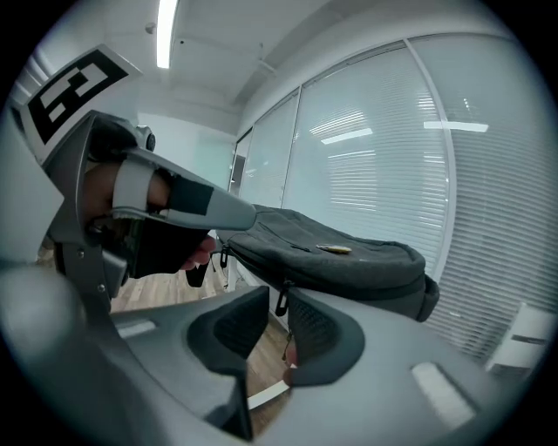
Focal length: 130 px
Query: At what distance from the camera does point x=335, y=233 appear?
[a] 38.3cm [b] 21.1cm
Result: [a]
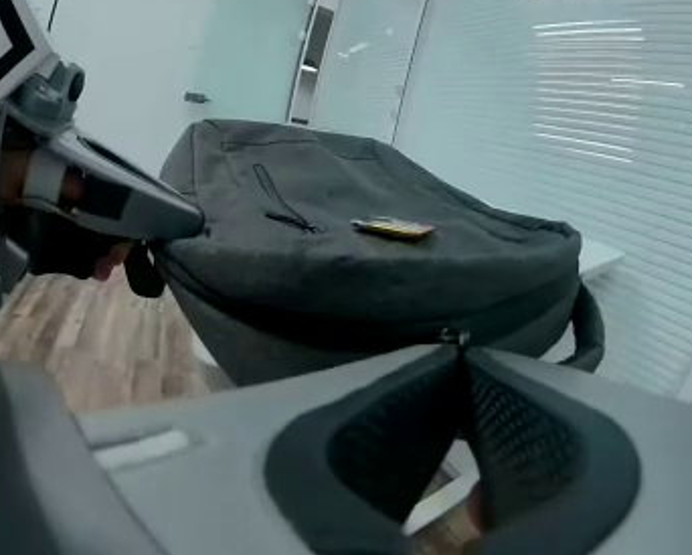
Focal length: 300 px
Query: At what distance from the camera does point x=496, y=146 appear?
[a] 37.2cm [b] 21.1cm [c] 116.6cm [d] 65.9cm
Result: [d]
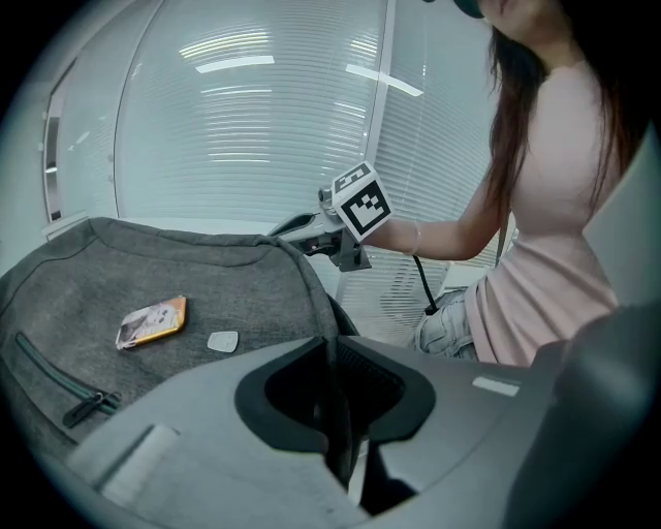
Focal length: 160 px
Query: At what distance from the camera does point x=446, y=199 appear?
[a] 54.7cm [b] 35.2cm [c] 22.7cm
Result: [a]
